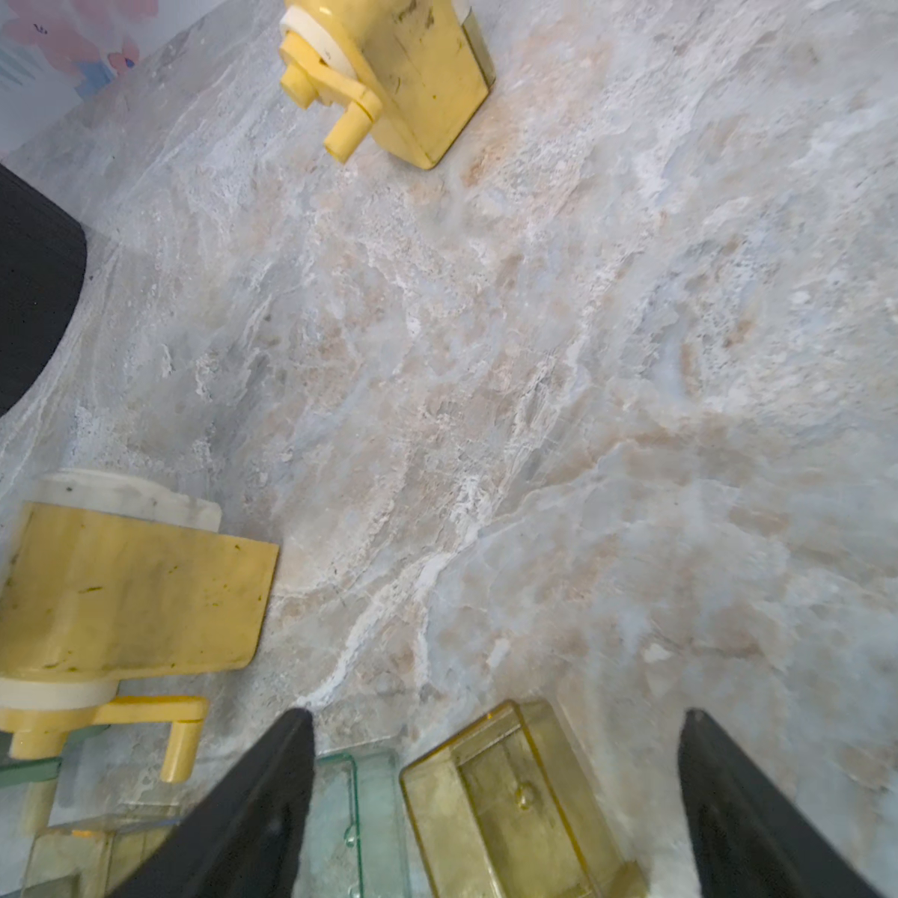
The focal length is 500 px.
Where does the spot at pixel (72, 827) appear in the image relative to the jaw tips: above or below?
below
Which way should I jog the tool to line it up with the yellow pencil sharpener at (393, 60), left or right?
left
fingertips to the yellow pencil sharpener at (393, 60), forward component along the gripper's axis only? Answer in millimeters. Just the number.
202
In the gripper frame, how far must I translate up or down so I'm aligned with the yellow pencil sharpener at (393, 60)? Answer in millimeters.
up by 131
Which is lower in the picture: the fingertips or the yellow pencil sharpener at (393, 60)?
the fingertips
